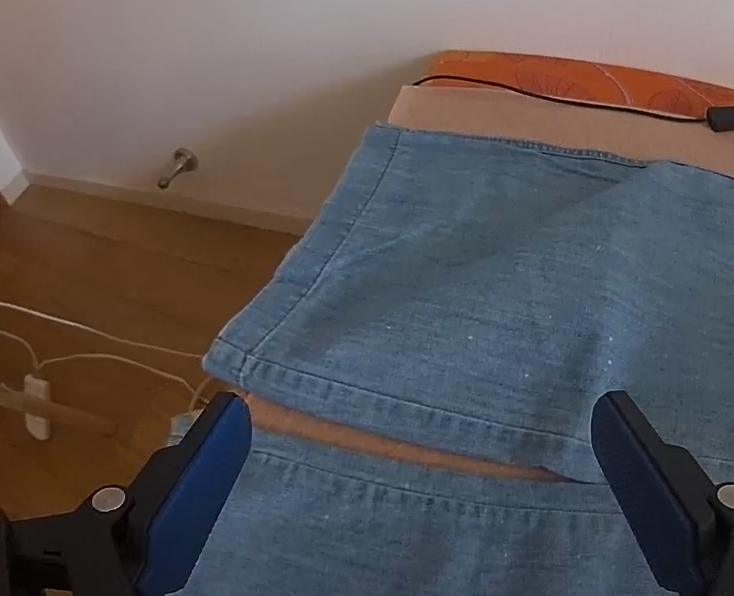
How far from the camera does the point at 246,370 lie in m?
0.241

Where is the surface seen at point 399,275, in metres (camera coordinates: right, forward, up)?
(0.018, 0.268, 0.012)

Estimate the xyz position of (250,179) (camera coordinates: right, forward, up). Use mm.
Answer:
(-203, 812, 199)

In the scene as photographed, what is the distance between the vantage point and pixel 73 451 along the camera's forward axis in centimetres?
63.5

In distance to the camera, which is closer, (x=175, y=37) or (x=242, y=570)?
(x=242, y=570)

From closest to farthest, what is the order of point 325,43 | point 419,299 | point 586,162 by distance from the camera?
1. point 419,299
2. point 586,162
3. point 325,43

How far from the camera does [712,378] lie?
0.643 ft

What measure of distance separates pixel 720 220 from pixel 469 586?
26.1 centimetres

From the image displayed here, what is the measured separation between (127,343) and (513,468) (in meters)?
0.718

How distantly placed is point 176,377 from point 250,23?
0.506 meters

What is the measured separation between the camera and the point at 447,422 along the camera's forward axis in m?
0.213

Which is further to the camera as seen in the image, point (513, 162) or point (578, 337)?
point (513, 162)

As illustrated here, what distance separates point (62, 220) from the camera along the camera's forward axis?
1.008 meters

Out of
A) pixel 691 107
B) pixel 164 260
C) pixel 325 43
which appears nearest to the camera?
pixel 691 107

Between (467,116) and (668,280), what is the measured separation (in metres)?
0.211

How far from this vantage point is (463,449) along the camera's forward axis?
205 millimetres

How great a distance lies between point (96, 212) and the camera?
3.286 feet

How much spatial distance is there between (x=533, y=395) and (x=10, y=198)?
145.6 centimetres

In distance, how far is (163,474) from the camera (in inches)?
3.25

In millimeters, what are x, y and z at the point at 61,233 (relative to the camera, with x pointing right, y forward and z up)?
(-712, 976, 133)

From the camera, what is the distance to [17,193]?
1132 millimetres

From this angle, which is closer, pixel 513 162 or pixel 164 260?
pixel 513 162

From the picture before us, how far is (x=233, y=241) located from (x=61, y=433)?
1.488 feet
